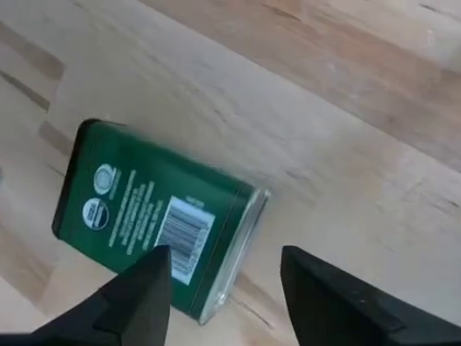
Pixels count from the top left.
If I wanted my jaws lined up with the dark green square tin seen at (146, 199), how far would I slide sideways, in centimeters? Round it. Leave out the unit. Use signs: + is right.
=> -3
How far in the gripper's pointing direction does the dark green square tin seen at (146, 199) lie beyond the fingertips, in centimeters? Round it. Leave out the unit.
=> 4
